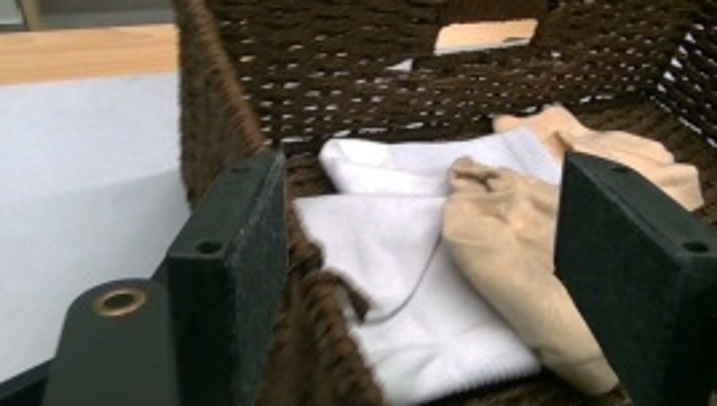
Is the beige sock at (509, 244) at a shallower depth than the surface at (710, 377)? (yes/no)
No
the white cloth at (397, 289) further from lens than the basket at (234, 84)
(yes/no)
Yes
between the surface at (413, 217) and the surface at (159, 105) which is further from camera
The surface at (159, 105)
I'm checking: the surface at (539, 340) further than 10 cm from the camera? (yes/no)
Yes
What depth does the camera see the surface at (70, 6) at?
About 154.0 cm
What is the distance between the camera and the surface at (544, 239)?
About 28.8 cm
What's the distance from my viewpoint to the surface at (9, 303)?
About 27.2 cm
